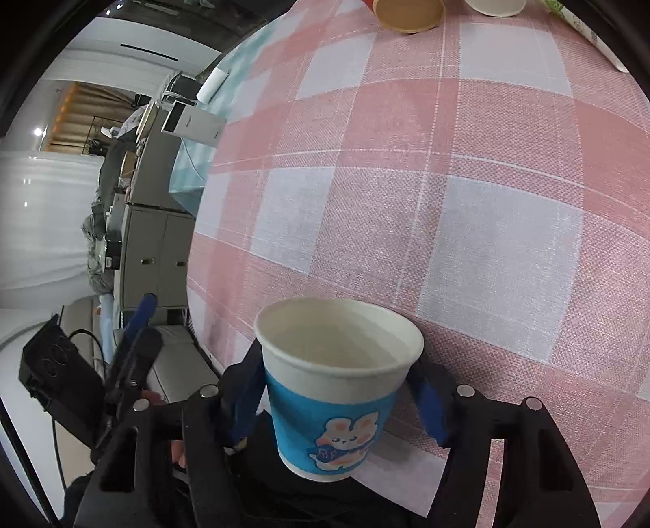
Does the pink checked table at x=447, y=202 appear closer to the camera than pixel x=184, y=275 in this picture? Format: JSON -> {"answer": true}
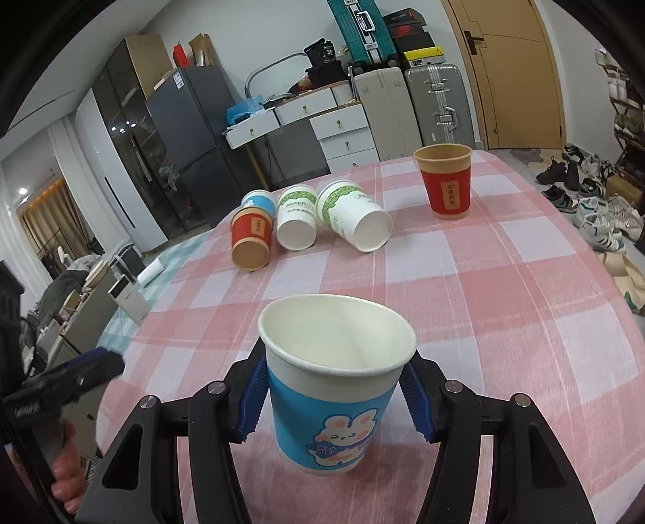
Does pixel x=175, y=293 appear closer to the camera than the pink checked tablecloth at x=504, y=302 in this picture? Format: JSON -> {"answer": false}
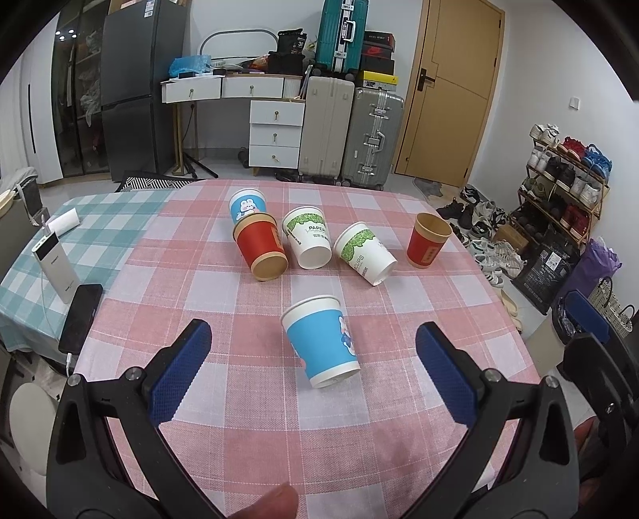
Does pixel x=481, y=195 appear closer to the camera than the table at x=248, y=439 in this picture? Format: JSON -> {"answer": false}
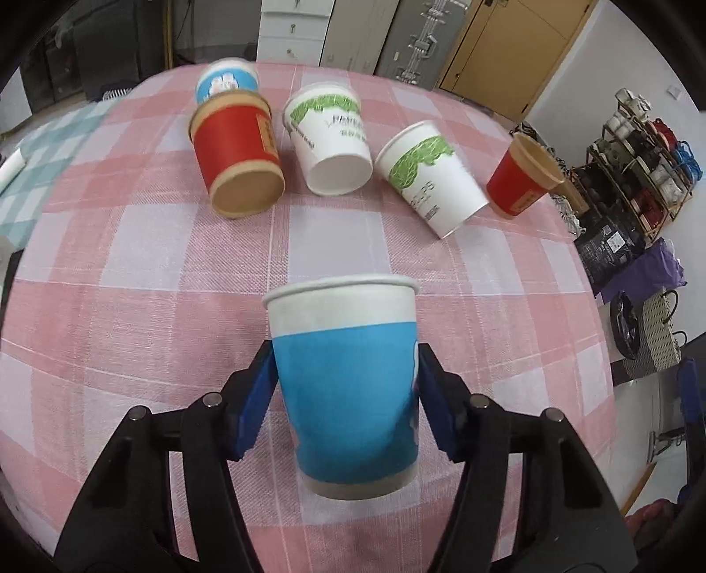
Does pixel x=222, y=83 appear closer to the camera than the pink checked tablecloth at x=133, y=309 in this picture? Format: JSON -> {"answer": false}
